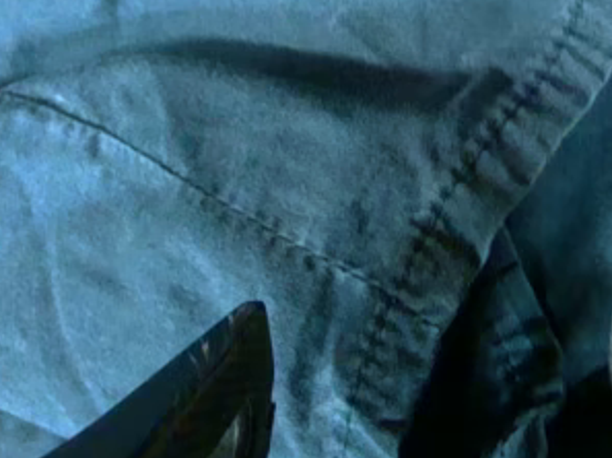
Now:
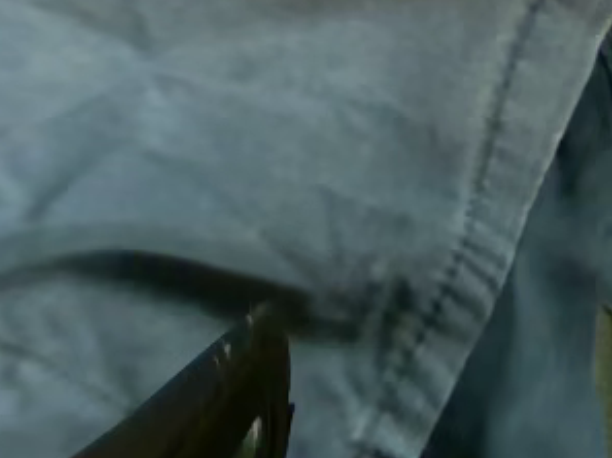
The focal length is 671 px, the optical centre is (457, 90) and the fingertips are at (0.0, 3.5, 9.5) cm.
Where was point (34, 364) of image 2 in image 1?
[112, 138]
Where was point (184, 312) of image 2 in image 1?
[258, 85]
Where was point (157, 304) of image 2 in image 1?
[232, 78]
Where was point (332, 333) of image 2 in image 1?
[414, 105]
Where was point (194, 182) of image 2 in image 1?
out of view
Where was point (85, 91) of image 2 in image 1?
out of view
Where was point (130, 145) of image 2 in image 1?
out of view
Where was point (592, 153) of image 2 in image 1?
out of view
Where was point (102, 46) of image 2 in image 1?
out of view
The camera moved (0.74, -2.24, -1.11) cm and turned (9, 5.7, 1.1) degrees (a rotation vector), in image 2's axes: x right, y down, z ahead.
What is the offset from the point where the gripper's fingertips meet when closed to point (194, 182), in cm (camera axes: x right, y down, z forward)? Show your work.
In image 1: out of view, so can't triangulate
Estimated depth ~ 13.6 cm
Right of the camera = (x - centre x) * depth / focal length = (194 - 457) * 13.6 / 671 = -5.3 cm
Down from the camera = (y - centre y) * depth / focal length = (182 - 90) * 13.6 / 671 = 1.9 cm
From the fingertips = (right, down, depth) - fingertips = (-5.3, 1.9, 13.6) - (0.0, 3.5, 9.5) = (-5.3, -1.6, 4.1) cm
Would closing now pinch that exact spot? no
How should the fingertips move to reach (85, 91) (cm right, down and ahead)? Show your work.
In image 1: out of view, so can't triangulate
Estimated depth ~ 13.4 cm
Right of the camera = (x - centre x) * depth / focal length = (85 - 457) * 13.4 / 671 = -7.4 cm
Down from the camera = (y - centre y) * depth / focal length = (91 - 90) * 13.4 / 671 = 0.0 cm
From the fingertips = (right, down, depth) - fingertips = (-7.4, 0.0, 13.4) - (0.0, 3.5, 9.5) = (-7.4, -3.5, 3.9) cm
Would closing now pinch that exact spot? no
